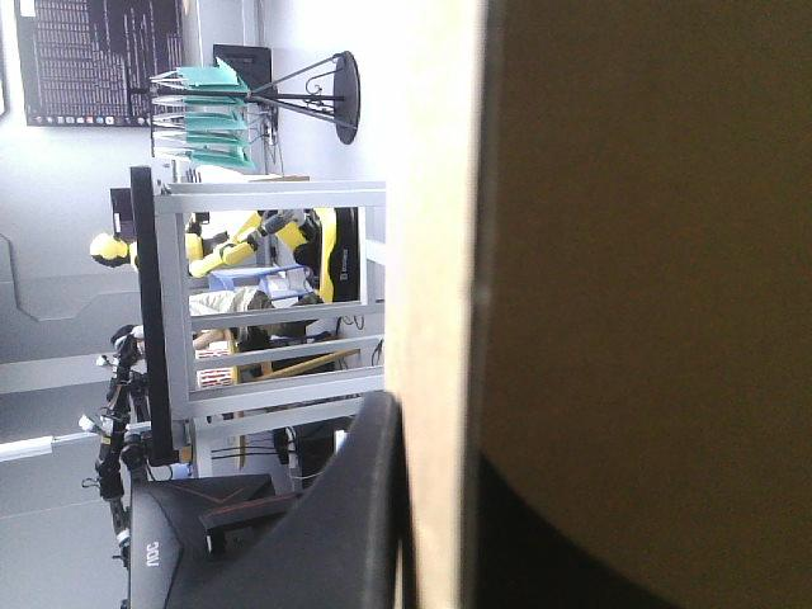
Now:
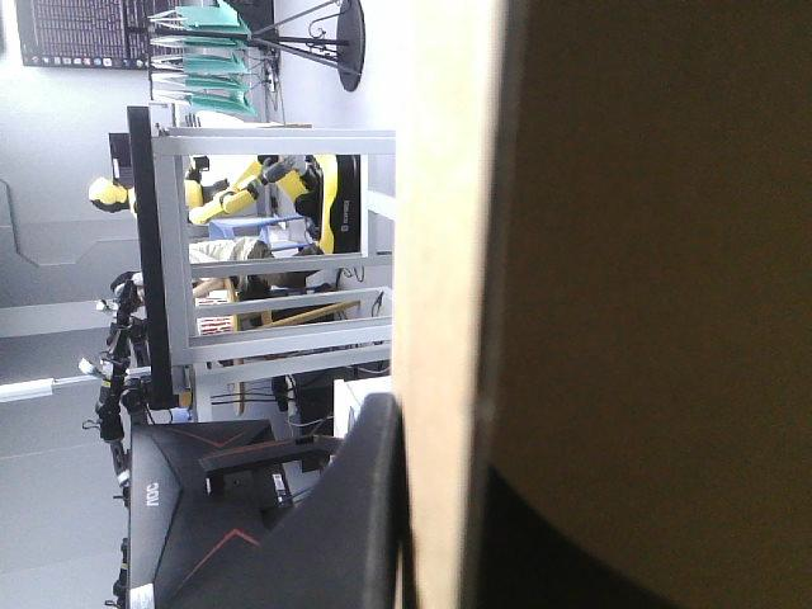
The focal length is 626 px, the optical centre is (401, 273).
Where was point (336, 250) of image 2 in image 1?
[336, 299]
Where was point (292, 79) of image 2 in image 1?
[290, 133]
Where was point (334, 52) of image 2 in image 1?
[330, 107]
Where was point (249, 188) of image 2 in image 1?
[248, 240]
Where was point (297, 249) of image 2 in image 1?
[297, 298]
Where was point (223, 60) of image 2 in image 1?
[223, 117]
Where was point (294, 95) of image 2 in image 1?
[293, 149]
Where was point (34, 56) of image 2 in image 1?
[38, 116]
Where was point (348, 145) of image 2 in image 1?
[345, 197]
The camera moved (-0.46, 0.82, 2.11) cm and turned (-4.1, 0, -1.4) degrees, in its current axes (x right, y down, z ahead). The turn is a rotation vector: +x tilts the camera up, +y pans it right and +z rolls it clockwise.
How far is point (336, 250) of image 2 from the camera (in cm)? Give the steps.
In image 1: (336, 299)
Lens distortion: small
Corrected for the turn = (336, 299) rotated by (4.1, 0, 1.4) degrees = (336, 253)
Parallax in y = 253 - 250 = 3 px, too small to triangulate
Depth by eye ≈ 343.4 cm
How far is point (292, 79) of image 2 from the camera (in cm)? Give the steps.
In image 1: (290, 133)
Lens distortion: small
Corrected for the turn = (290, 133) rotated by (4.1, 0, 1.4) degrees = (292, 82)
Parallax in y = 82 - 79 = 3 px, too small to triangulate
Depth by eye ≈ 472.5 cm
